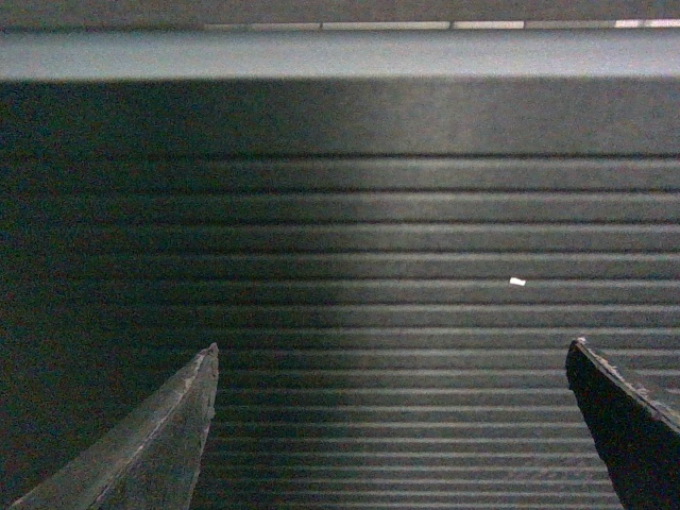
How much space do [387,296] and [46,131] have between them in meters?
0.241

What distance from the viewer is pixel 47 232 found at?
285mm

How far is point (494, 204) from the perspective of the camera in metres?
0.278

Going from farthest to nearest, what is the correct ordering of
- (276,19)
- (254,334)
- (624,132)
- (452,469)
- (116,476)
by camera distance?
(452,469), (254,334), (624,132), (276,19), (116,476)

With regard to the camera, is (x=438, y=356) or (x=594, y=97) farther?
(x=438, y=356)

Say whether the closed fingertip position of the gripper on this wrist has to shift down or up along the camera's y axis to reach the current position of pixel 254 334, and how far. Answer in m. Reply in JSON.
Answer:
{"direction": "down", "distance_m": 0.032}

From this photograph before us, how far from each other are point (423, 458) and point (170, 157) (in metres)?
0.345

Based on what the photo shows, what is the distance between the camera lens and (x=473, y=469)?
0.418 metres

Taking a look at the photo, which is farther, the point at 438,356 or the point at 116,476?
the point at 438,356

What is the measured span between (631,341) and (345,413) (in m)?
0.241

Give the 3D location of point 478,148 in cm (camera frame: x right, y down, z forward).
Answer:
(8.0, -7.0, 25.8)

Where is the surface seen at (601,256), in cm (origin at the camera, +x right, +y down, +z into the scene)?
(17.9, -0.5, 29.8)

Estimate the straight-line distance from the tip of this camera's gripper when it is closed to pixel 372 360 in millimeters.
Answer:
250

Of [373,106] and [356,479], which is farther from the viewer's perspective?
[356,479]

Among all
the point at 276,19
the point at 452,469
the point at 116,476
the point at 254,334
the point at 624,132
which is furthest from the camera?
the point at 452,469

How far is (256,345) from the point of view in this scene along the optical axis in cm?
33.6

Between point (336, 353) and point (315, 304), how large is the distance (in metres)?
0.050

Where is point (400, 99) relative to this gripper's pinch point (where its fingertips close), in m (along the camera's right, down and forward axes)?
(0.021, -0.117, 0.142)

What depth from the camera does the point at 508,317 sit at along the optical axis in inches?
12.72

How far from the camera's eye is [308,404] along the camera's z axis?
369 mm

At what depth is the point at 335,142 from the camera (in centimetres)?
25.6

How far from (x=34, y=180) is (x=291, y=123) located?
16.9 centimetres

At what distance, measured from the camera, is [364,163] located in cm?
26.3

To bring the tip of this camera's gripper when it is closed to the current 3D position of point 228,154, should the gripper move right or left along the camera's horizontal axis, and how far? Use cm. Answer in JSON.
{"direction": "left", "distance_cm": 8.2}

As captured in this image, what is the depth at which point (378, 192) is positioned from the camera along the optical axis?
0.275 m

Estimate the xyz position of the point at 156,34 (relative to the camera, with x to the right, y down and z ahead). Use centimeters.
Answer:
(-10.7, -12.9, 23.6)

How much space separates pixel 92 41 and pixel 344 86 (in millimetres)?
143
